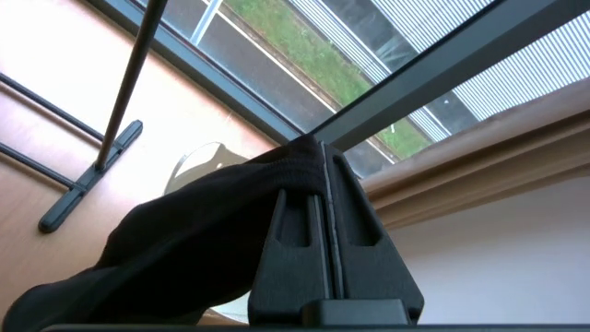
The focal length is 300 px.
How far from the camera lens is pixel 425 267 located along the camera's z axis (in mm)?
1021

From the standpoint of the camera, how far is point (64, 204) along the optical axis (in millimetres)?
733

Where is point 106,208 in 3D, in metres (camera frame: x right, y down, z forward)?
(-0.496, 0.113, 0.791)

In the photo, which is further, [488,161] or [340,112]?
[340,112]

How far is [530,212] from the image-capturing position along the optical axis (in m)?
0.841

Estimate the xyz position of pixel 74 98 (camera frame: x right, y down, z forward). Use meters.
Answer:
(-0.617, -0.191, 0.836)

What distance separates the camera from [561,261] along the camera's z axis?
0.735 metres

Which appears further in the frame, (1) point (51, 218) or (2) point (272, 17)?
(2) point (272, 17)

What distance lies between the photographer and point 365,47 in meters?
1.054

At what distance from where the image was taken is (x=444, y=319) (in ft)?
2.907

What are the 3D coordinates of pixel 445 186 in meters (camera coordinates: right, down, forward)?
(0.511, 0.069, 1.006)

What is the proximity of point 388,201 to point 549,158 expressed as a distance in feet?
1.598

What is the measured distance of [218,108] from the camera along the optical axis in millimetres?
1124

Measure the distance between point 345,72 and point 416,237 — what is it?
2.218ft

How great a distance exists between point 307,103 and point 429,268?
78.2 cm

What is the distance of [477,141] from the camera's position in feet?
2.923

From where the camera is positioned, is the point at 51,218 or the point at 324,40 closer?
the point at 51,218

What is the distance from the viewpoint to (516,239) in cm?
83.7

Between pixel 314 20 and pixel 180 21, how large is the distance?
0.497 m

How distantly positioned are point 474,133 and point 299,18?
681 millimetres

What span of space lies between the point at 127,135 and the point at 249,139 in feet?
1.382
